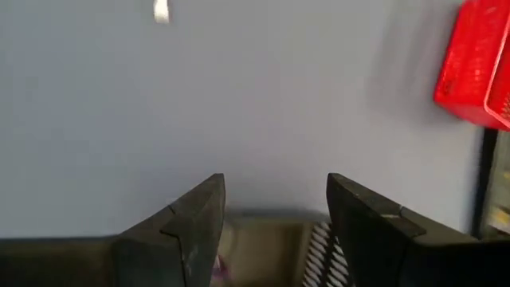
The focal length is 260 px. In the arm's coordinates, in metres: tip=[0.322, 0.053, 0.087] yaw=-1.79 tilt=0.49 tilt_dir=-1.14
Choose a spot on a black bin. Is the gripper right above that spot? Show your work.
Black bin: pixel (323, 251)
Going straight down, the gripper lands at: (220, 159)
Error right in the image ~ 0.089 m
Error up in the image ~ -0.085 m
Image right, in the arm's axes = (cos(yaw), sin(yaw)) = (cos(-1.79), sin(-1.79)) = (-0.217, -0.976)
Image up, in the arm's axes = (-sin(yaw), cos(yaw)) = (0.976, -0.217)
Move = error right * image right + error up * image up = 0.089 * (-0.217, -0.976) + (-0.085) * (0.976, -0.217) = (-0.102, -0.068) m
New position = tip + move = (0.322, 0.053) + (-0.102, -0.068) = (0.220, -0.015) m
Distance to move = sqrt((-0.102)**2 + (-0.068)**2) = 0.123 m
Lined up (within 0.02 m)? 0.123 >= 0.02, so no
